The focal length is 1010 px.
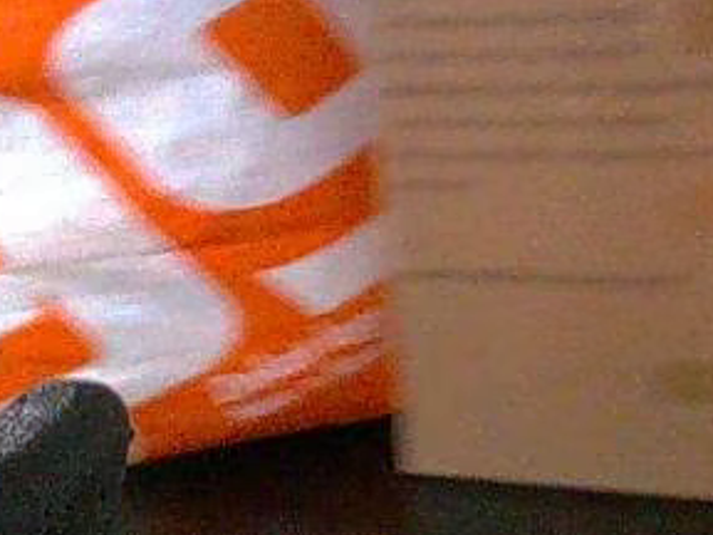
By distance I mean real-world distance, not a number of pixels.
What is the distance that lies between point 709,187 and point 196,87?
0.230 meters

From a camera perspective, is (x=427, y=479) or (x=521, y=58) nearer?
(x=521, y=58)

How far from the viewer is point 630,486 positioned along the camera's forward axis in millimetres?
487

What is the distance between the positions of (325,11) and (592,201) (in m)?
0.150

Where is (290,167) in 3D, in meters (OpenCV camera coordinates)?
(-0.031, -0.047, 0.477)

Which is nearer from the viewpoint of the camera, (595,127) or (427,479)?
(595,127)

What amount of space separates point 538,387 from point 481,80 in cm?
15.1

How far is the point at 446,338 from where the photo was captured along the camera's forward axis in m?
0.482

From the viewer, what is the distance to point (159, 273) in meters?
0.494

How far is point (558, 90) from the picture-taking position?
417 millimetres

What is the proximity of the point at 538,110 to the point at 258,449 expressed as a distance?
0.254 meters

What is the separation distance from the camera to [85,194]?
48.1 centimetres

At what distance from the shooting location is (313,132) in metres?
0.474

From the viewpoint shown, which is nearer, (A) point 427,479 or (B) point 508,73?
(B) point 508,73

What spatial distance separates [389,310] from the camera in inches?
20.33

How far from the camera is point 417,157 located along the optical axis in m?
0.448

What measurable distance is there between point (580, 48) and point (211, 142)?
0.173 metres

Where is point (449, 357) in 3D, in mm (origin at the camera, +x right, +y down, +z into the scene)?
(45, 45, 487)

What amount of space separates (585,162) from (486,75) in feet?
0.184

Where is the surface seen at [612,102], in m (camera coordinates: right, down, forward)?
(0.106, -0.068, 0.413)

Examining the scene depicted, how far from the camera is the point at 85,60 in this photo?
0.458 m
